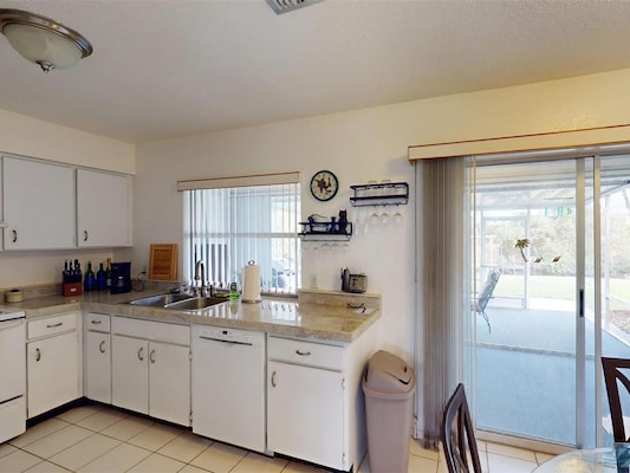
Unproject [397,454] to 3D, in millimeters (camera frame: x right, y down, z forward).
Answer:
(484, 1280, 1947)

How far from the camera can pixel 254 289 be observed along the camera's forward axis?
106 inches

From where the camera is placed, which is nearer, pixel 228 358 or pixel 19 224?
pixel 228 358

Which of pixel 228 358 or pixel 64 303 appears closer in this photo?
pixel 228 358

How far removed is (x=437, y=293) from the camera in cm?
232

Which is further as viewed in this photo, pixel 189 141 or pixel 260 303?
pixel 189 141

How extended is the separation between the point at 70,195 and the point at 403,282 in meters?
3.03

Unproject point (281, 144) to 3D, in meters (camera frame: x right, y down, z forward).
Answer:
(-0.29, -0.79, 2.85)

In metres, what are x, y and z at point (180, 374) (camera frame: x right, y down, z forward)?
(-0.98, 1.00, 2.37)

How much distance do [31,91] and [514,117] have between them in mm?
3282

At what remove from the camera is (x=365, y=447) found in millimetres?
2238

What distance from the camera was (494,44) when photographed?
174cm

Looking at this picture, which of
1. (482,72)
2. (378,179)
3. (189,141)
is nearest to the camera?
(482,72)

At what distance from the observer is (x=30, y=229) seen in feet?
8.82

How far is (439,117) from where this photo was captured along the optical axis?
7.84ft

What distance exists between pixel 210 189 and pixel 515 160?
253 cm

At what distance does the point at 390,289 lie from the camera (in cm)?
251

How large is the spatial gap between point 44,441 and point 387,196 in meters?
3.00

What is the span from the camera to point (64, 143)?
2955 millimetres

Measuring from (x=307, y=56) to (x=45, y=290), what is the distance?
3076mm

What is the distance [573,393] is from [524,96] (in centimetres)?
199

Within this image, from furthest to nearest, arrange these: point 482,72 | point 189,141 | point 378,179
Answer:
point 189,141 > point 378,179 > point 482,72

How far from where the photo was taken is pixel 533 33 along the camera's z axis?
165 centimetres
